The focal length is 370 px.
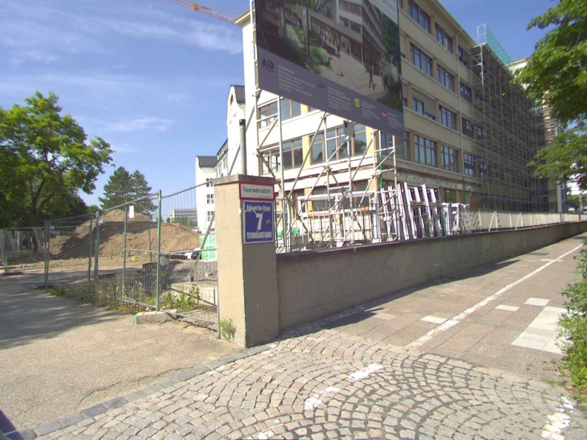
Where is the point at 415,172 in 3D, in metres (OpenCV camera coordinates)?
(9.86, -3.79, 30.55)

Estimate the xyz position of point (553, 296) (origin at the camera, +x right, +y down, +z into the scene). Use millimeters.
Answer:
(4560, 1308, 6769)

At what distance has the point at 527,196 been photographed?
2498 inches

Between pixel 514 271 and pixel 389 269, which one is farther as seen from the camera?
pixel 514 271

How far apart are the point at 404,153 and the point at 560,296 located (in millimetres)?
25068

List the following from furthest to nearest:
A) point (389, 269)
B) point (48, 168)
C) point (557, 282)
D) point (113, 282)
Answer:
point (48, 168), point (113, 282), point (557, 282), point (389, 269)

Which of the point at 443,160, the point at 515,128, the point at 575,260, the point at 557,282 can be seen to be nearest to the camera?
the point at 557,282

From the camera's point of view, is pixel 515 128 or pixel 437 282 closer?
pixel 437 282

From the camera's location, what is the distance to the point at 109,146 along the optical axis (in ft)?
90.6

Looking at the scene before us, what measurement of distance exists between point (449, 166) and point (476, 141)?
7315 millimetres

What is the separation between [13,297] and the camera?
878 cm

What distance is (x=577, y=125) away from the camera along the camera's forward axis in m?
22.2

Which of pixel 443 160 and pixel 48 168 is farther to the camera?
pixel 443 160

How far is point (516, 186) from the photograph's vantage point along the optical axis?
165 feet

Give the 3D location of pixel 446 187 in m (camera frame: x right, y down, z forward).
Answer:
(14.65, -3.00, 36.18)

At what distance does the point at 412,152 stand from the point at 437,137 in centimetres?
595

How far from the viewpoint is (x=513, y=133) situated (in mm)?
56531

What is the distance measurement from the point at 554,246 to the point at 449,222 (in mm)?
11786

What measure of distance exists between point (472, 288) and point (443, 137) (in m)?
31.1

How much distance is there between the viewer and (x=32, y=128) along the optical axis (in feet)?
76.7

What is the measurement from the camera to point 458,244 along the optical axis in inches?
387

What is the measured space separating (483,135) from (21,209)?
217ft

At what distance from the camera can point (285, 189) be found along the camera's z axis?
31168 millimetres
